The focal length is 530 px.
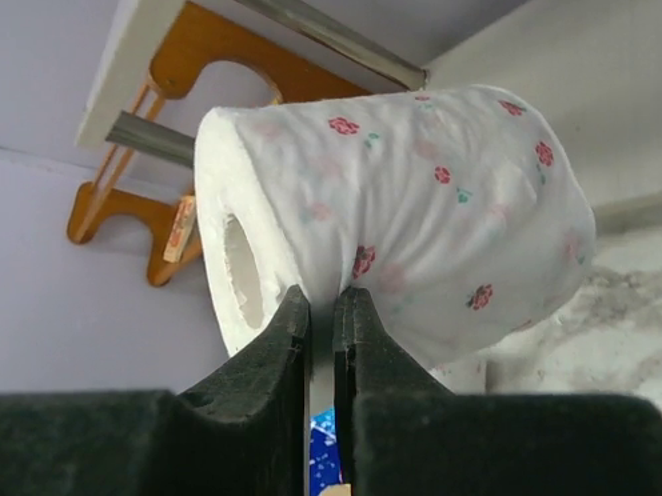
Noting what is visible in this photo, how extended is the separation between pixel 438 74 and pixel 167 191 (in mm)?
594

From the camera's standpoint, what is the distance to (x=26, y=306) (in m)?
0.808

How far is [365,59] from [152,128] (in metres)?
0.225

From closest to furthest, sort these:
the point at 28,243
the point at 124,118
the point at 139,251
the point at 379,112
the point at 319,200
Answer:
the point at 319,200 → the point at 379,112 → the point at 124,118 → the point at 28,243 → the point at 139,251

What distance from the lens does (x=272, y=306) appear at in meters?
0.152

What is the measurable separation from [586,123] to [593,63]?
0.152 ft

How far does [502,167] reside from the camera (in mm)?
167

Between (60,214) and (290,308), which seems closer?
(290,308)

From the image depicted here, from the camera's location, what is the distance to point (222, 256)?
196mm

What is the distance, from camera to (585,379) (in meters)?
0.372

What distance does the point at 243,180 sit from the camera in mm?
154

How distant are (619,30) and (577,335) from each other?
21.9 cm

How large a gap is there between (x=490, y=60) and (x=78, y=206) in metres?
0.687

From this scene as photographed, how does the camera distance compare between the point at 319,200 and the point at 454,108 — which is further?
the point at 454,108

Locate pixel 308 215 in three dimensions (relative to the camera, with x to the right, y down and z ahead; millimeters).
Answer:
(-6, -9, 142)

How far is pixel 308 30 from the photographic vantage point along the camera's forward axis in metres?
0.468

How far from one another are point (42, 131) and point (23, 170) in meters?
0.114

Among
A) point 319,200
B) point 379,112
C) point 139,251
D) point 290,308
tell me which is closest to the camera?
point 290,308

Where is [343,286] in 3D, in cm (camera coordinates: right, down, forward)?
(0.3, 1.0, 13.8)

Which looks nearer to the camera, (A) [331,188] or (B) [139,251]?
(A) [331,188]

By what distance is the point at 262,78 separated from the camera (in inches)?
21.16

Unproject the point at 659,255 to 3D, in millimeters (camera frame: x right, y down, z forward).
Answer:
(224, 5, 346)

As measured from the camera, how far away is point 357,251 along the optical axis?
14.2 cm
